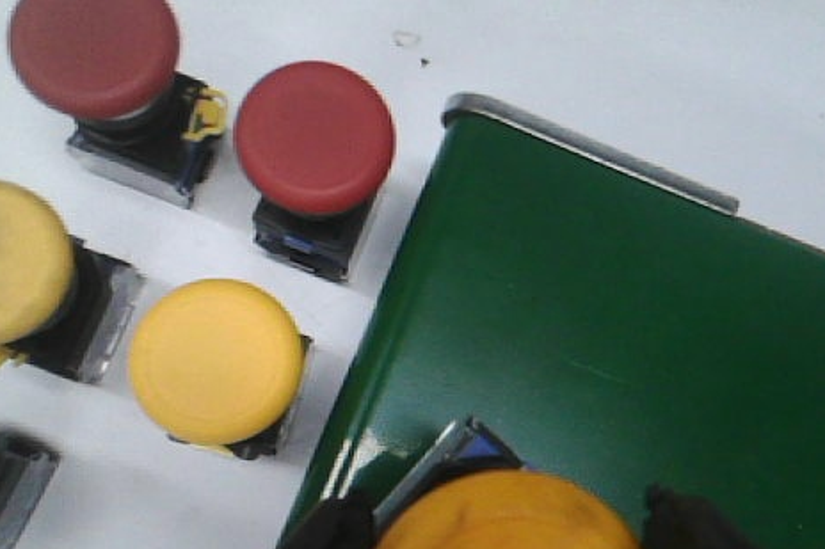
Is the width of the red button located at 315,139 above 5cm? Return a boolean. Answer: false
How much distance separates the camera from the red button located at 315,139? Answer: Around 21cm.
